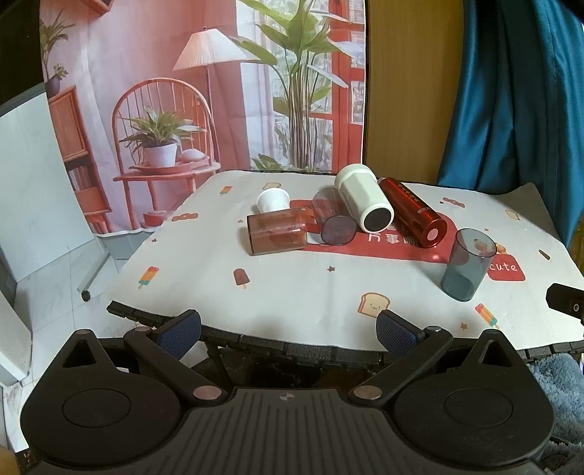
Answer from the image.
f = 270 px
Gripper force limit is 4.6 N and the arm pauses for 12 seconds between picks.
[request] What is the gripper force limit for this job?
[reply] The gripper force limit is 4.6 N.
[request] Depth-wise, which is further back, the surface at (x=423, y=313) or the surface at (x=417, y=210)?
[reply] the surface at (x=417, y=210)
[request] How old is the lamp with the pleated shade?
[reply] The photo can't show its age.
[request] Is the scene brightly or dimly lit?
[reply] Brightly lit.
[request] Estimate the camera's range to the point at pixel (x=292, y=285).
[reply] 0.40 m
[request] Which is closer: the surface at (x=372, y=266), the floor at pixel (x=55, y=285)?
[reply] the surface at (x=372, y=266)
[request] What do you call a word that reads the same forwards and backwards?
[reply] A palindrome.
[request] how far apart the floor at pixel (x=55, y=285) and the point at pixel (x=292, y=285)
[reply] 1.48 m
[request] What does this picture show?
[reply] A robot gripper's two dark jaws are in front of a pale table holding several blocks and cylinders, with potted plants, a lamp, a chair and curtains in the background.
